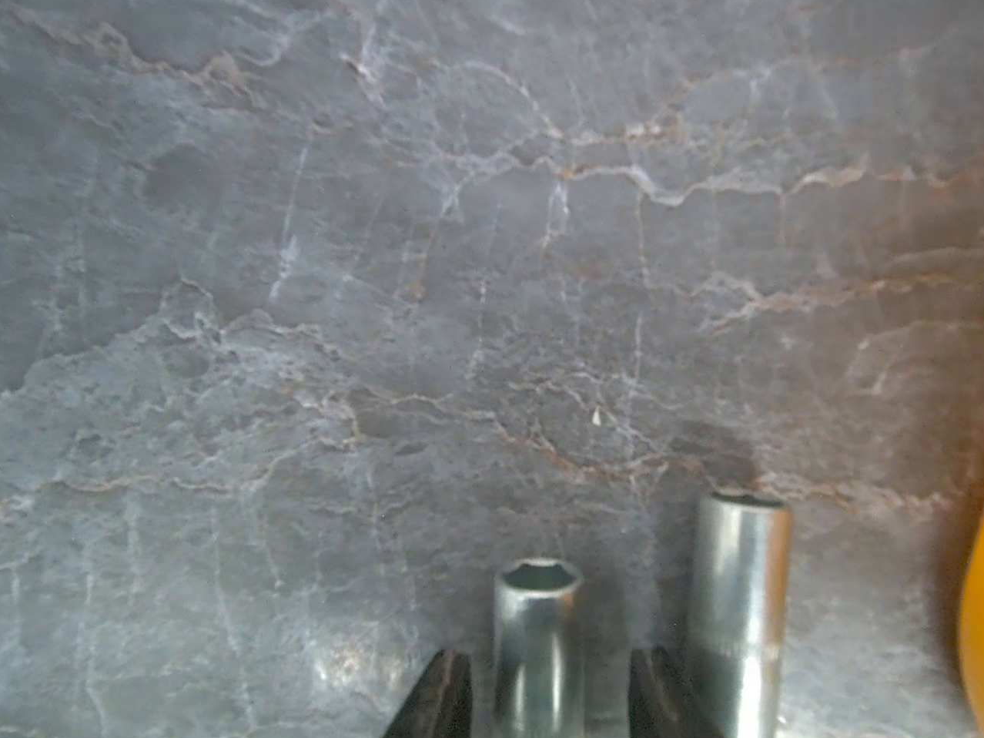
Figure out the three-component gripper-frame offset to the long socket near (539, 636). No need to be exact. Estimate: 1 mm left, 10 mm up and 1 mm back.
